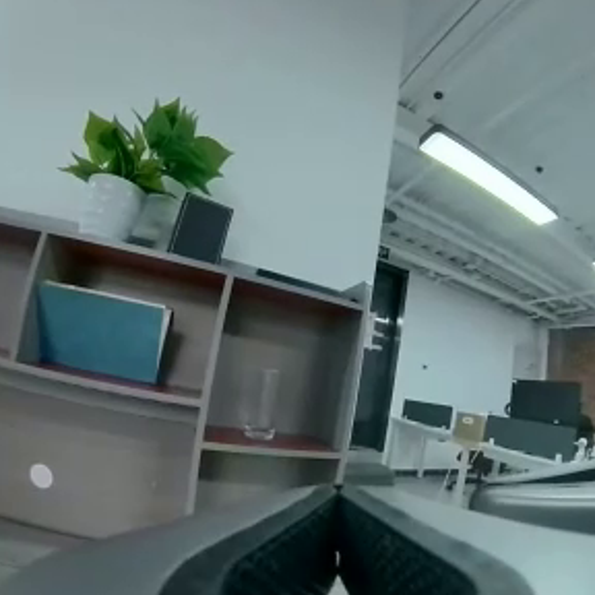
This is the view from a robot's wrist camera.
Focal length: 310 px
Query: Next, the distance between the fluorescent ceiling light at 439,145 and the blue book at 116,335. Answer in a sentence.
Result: distance from the fluorescent ceiling light at 439,145 to the blue book at 116,335 is roughly 176.0 centimetres
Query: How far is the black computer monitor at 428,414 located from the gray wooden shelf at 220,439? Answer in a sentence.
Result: Going straight from the black computer monitor at 428,414 to the gray wooden shelf at 220,439 covers 303.6 centimetres.
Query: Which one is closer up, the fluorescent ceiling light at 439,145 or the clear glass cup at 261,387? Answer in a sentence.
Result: Looking at the fluorescent ceiling light at 439,145 and the clear glass cup at 261,387, the camera sits closer to the clear glass cup.
